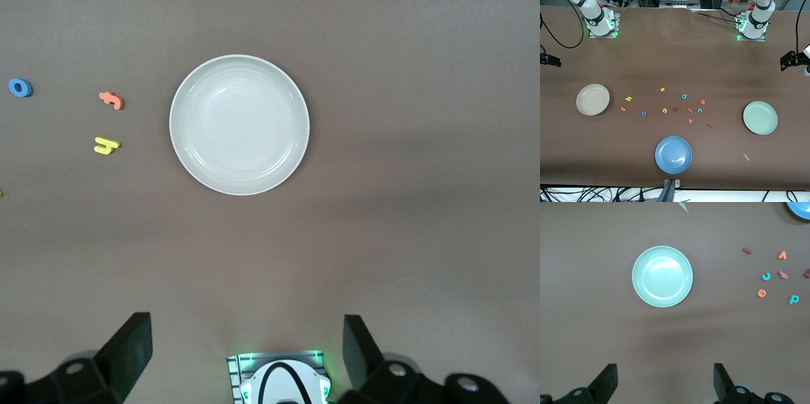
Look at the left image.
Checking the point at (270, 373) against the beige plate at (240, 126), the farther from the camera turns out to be the point at (270, 373).
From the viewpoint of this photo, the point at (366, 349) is 12cm away.
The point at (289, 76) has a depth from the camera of 46cm.
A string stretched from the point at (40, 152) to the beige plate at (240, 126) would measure 31cm.
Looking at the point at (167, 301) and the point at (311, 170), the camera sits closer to the point at (311, 170).
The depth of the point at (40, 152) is 50cm.
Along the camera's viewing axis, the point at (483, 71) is 46cm out.
